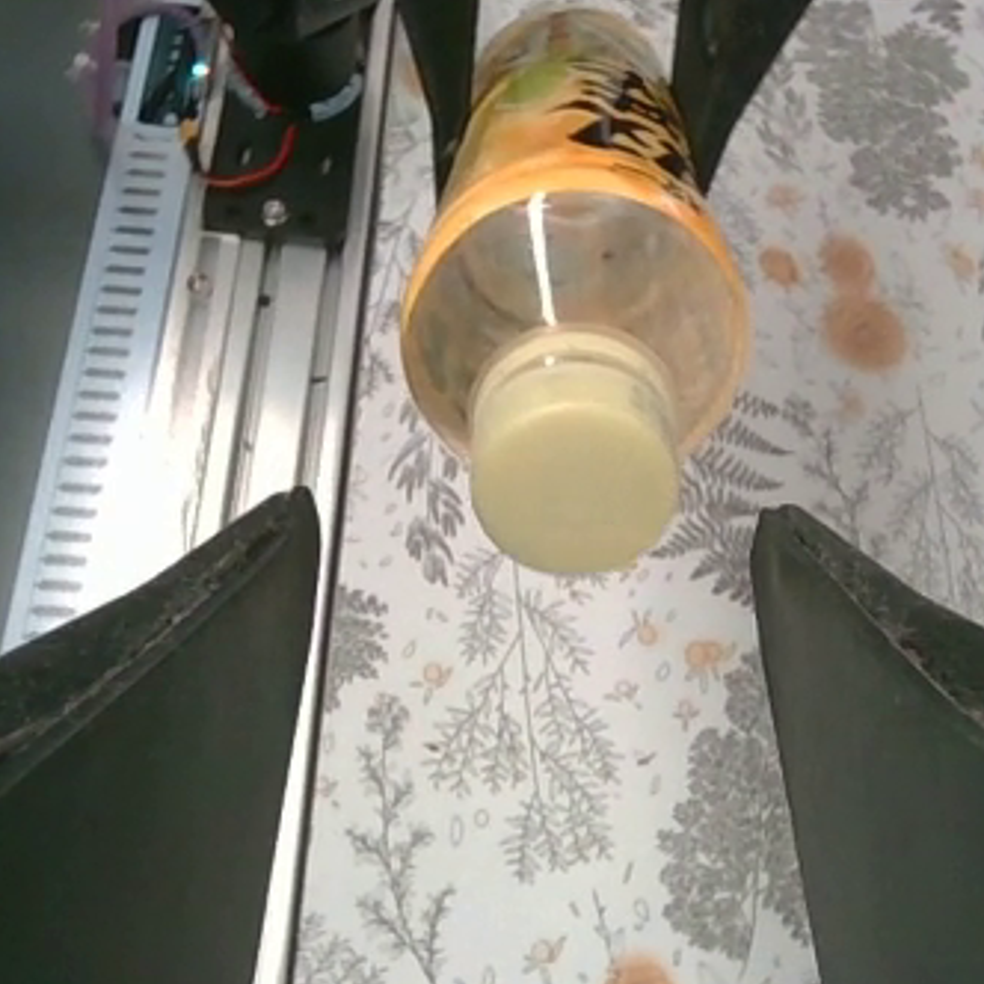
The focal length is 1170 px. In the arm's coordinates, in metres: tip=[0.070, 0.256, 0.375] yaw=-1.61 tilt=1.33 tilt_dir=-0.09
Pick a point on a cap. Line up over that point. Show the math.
Cap: pixel (567, 449)
Where the gripper would land: (512, 573)
Error right in the image ≈ 0.005 m
Error up in the image ≈ 0.013 m
Image right, in the arm's axes = (cos(yaw), sin(yaw)) = (cos(-1.61), sin(-1.61)) = (-0.039, -0.999)
Image up, in the arm's axes = (-sin(yaw), cos(yaw)) = (0.999, -0.039)
Move = error right · image right + error up · image up = 0.005 · (-0.039, -0.999) + 0.013 · (0.999, -0.039) = (0.013, -0.006) m
New position = tip + move = (0.070, 0.256) + (0.013, -0.006) = (0.083, 0.250) m
Distance to move = √(0.013² + (-0.006)²) = 0.014 m
Lined up to begin with (within 0.02 m)? 0.014 < 0.02, so yes
